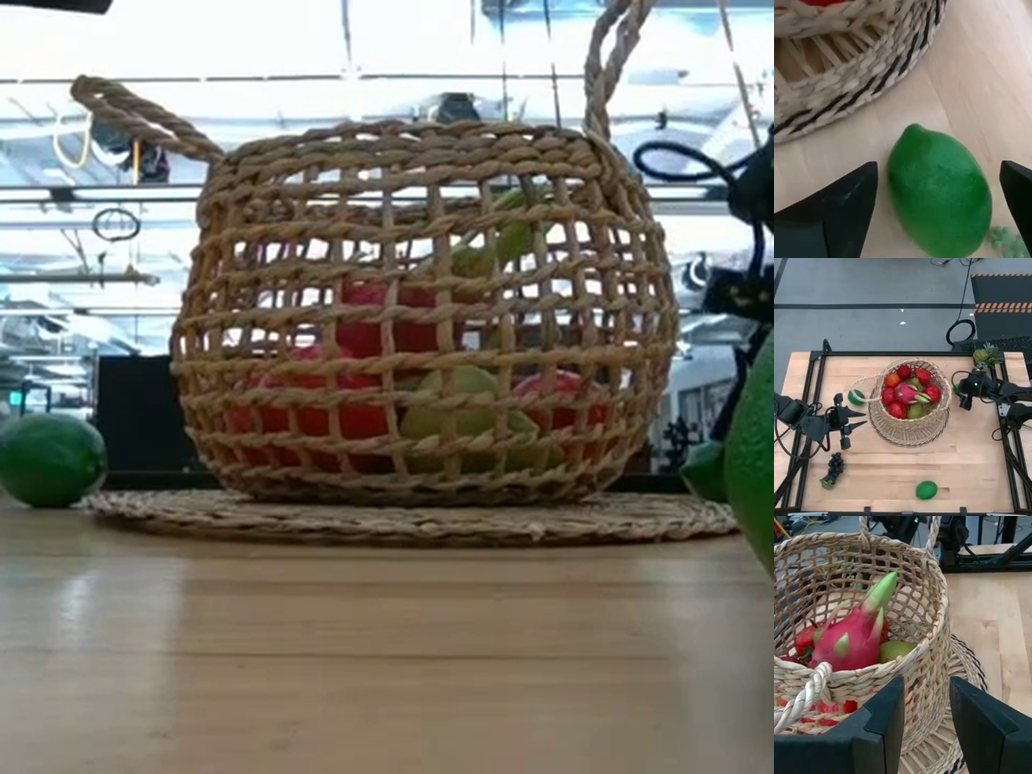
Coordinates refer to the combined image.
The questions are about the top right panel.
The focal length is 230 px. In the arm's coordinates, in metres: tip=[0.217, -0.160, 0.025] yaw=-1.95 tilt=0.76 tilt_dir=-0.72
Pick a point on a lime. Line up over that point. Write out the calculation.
Lime: pixel (936, 188)
Going straight down, the gripper lands at: (938, 169)
Offset right in the image ~ -0.003 m
Offset up in the image ~ -0.009 m
Image right, in the arm's axes = (cos(yaw), sin(yaw)) = (cos(-1.95), sin(-1.95)) = (-0.370, -0.929)
Image up, in the arm's axes = (-sin(yaw), cos(yaw)) = (0.929, -0.370)
Move = offset right * image right + offset up * image up = -0.003 * (-0.370, -0.929) + (-0.009) * (0.929, -0.370) = (-0.007, 0.006) m
New position = tip + move = (0.217, -0.160) + (-0.007, 0.006) = (0.210, -0.154) m
Distance to move = sqrt((-0.007)**2 + 0.006**2) = 0.009 m
Lined up already (within 0.02 m)? 0.009 < 0.02, so yes
